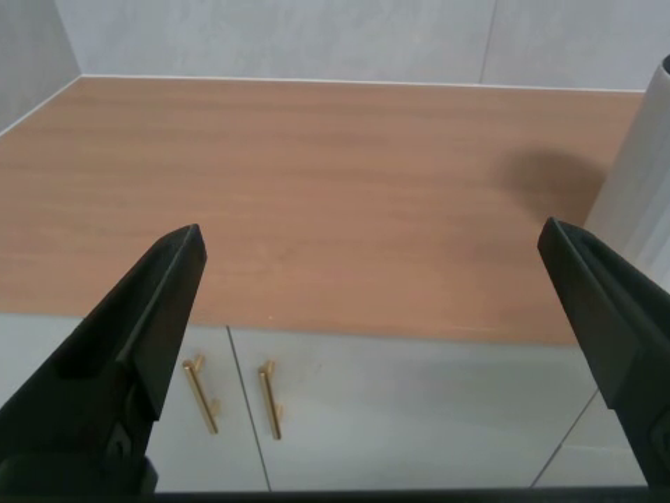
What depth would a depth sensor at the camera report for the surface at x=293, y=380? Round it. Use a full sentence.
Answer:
The estimated depth of the surface at x=293, y=380 from the camera is 21 inches.
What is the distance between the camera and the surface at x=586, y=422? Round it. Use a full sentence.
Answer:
From the viewpoint of this photo, the surface at x=586, y=422 is 22 inches away.
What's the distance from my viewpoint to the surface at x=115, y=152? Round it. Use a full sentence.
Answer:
From where the picture was taken, the surface at x=115, y=152 is about 26 inches away.
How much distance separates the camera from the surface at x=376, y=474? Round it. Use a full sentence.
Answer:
The z-distance from the camera to the surface at x=376, y=474 is 28 inches.
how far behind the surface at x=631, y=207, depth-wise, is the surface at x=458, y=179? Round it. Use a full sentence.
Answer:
Seen from the camera, the surface at x=458, y=179 lies further off than the surface at x=631, y=207 by about 8 inches.
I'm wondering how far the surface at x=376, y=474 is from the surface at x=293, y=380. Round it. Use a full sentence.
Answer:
Measured point to point, the surface at x=293, y=380 and the surface at x=376, y=474 are 12 inches apart.
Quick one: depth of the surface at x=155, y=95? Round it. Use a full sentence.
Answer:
Looking through the camera, the surface at x=155, y=95 is about 33 inches away.
